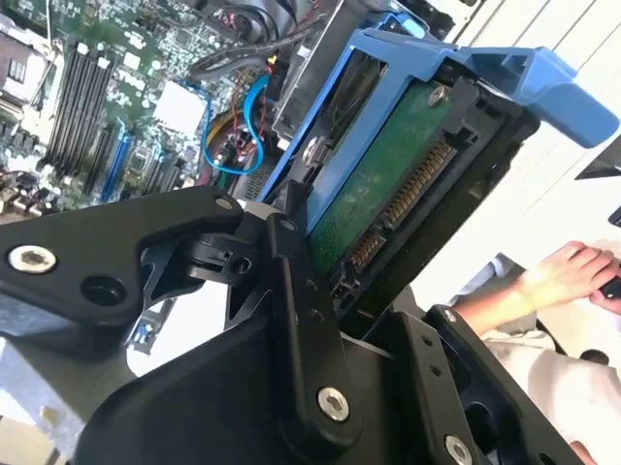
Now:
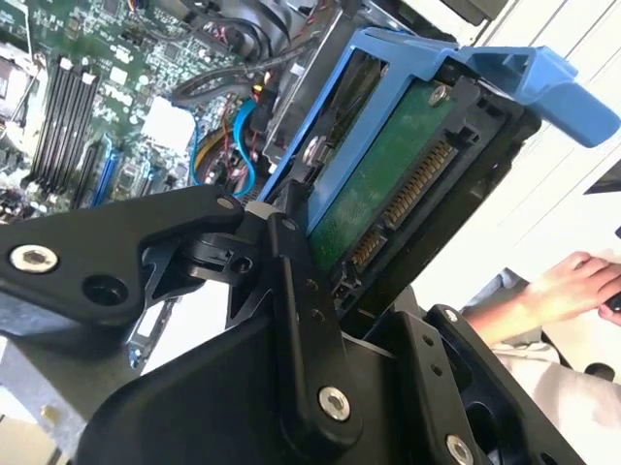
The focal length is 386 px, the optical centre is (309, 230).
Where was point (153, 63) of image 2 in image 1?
[165, 49]
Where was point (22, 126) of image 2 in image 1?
[39, 110]
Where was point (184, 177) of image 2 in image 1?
[194, 160]
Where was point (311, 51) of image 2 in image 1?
[318, 33]
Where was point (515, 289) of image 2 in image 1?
[509, 277]
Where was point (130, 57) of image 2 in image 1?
[143, 43]
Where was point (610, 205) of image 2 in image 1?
[603, 193]
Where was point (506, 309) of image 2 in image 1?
[500, 298]
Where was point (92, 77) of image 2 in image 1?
[107, 61]
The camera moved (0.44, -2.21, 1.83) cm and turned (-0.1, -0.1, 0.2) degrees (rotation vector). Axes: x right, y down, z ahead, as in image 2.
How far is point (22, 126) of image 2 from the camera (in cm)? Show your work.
In image 1: (39, 110)
Lens distortion: small
Corrected for the turn = (39, 110) rotated by (0.1, 0.1, -0.2) degrees = (39, 110)
Parallax in x = 39 − 22 = 17 px
Pixels from centre = 39 − 309 = -270 px
Depth = (focal length × move right − pixels from centre × move ahead) / parallax = (386 × 0.44 − (-270) × 1.83) / 17 = (169.84 − (-494.1)) / 17 = 663.94 / 17 = 39.1 cm
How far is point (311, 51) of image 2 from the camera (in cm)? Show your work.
In image 1: (318, 33)
Lens distortion: small
Corrected for the turn = (318, 33) rotated by (0.1, 0.1, -0.2) degrees = (318, 32)
Parallax in y = 32 − 51 = -19 px
Pixels from centre = 32 − 230 = -198 px
Depth = (focal length × move down − pixels from centre × move ahead) / parallax = (386 × (-2.21) − (-198) × 1.83) / (-19) = (-853.06 − (-362.34)) / (-19) = -490.72 / (-19) = 25.8 cm
